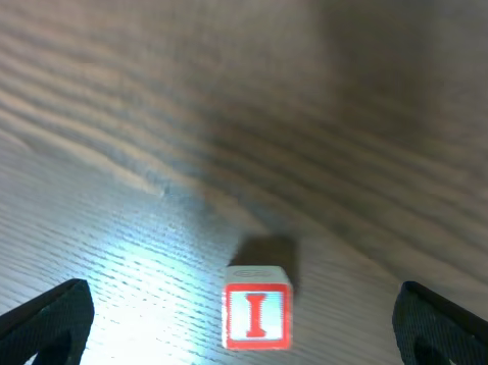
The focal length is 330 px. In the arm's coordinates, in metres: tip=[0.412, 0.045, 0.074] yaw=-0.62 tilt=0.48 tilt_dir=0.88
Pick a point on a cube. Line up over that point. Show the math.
Cube: at (256, 295)
Where the gripper would land: (232, 248)
Error right in the image ≈ 0.010 m
Error up in the image ≈ -0.015 m
Image right, in the arm's axes = (cos(yaw), sin(yaw)) = (cos(-0.62), sin(-0.62)) = (0.814, -0.581)
Image up, in the arm's axes = (-sin(yaw), cos(yaw)) = (0.581, 0.814)
Move = error right · image right + error up · image up = 0.010 · (0.814, -0.581) + (-0.015) · (0.581, 0.814) = (-0.001, -0.018) m
Target = tip + move = (0.412, 0.045) + (-0.001, -0.018) = (0.411, 0.027) m
Length of the move = √((-0.001)² + (-0.018)²) = 0.018 m
Already lined up (within 0.02 m)? 0.018 < 0.02, so yes
